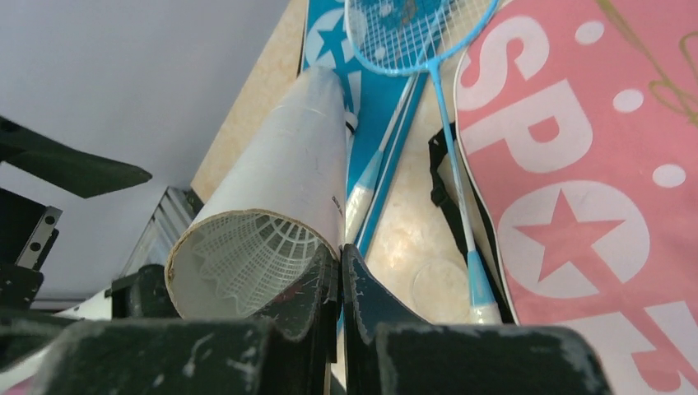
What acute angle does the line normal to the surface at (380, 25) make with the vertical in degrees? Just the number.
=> 6
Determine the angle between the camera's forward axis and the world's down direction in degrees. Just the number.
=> 38
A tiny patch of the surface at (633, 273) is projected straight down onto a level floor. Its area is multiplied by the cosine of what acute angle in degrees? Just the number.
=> 8
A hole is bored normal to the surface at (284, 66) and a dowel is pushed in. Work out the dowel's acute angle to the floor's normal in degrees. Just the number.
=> 0
